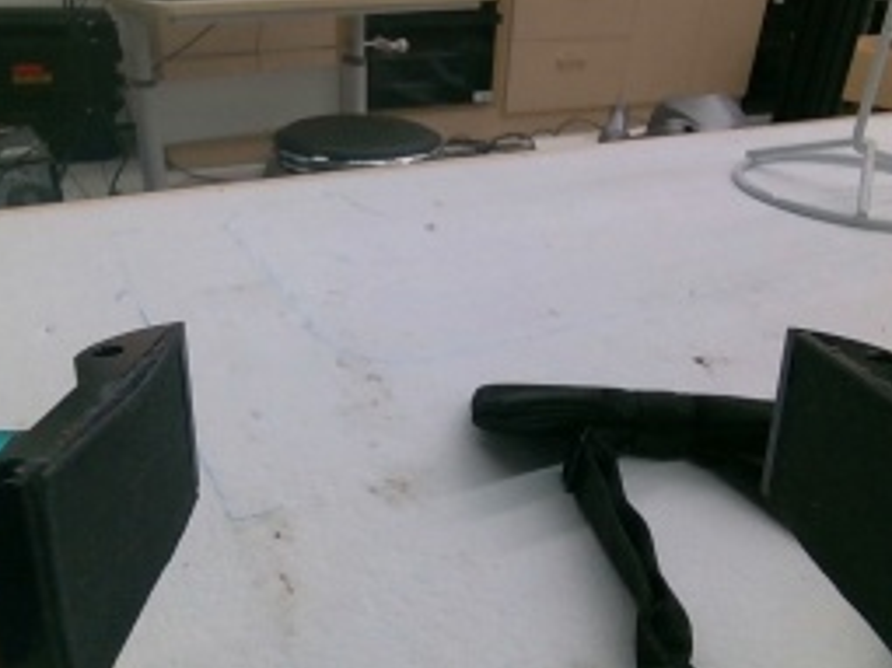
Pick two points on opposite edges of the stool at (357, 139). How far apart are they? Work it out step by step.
Actual size: about 30.6 cm
Edges: (273, 148), (436, 132)
Apparent size = sqrt((436 - 273)^2 + (148 - 132)^2) = 164 px
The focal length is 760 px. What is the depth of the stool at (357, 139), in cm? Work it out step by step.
Distance = focal length * actual size / apparent size = 760 * 30.6 / 164 = 141.8 cm
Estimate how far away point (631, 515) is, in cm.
17.5
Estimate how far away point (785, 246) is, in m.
0.366
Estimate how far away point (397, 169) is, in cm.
45.9
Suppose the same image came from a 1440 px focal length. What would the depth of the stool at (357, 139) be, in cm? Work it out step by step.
Distance = focal length * actual size / apparent size = 1440 * 30.6 / 164 = 268.7 cm
